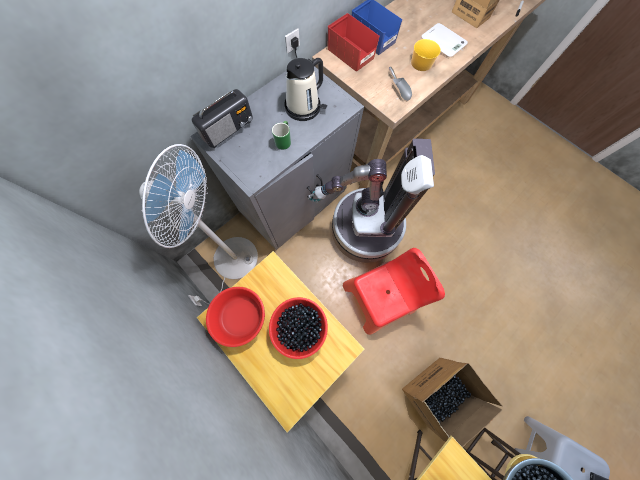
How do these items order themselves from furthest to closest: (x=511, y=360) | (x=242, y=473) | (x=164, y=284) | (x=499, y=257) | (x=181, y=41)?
(x=499, y=257) → (x=511, y=360) → (x=164, y=284) → (x=181, y=41) → (x=242, y=473)

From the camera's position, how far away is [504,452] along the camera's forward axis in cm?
156.8

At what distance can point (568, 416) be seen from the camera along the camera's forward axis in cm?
175.5

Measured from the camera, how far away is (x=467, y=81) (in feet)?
7.554

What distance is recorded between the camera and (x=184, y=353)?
3.422 ft

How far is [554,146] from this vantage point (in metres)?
2.404

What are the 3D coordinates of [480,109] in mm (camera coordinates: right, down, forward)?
(1490, -1212, 2521)

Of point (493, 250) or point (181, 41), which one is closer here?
point (181, 41)

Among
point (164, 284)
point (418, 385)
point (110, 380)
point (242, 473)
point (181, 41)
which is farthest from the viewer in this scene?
point (418, 385)

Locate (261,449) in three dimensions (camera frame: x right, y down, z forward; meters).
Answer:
(-0.212, 0.758, 0.982)

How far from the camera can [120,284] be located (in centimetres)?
103.1

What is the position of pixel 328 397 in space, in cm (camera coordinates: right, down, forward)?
(5.5, 102.6, 176.9)

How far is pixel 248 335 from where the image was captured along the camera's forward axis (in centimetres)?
139.4

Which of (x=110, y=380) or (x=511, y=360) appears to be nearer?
(x=110, y=380)

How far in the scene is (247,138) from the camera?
4.304ft

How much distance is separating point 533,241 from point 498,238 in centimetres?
27.3

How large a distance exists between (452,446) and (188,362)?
1.250 m

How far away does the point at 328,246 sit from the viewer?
208.8cm

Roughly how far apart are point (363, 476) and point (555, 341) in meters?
1.579

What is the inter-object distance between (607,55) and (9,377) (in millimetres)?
3290

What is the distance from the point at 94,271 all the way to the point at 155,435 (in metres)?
0.618

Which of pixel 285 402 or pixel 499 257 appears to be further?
pixel 499 257

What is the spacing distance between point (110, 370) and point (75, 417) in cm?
17.0
